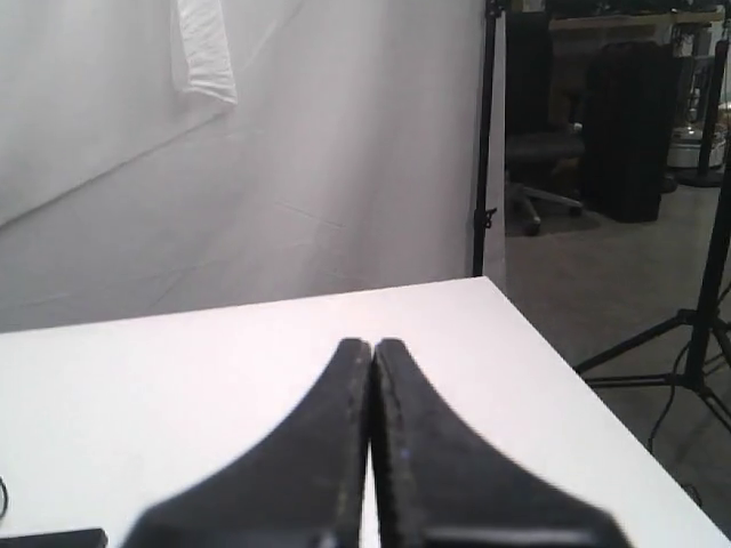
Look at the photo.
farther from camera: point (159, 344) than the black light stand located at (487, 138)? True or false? false
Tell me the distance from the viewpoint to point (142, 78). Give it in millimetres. 1002mm from the camera.
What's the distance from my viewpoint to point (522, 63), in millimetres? Roughly 3486mm.
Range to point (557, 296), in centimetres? That's 252.6cm.
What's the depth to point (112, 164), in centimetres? It's 104.7cm away.
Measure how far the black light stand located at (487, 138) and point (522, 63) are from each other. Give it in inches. Close to 101.1in.
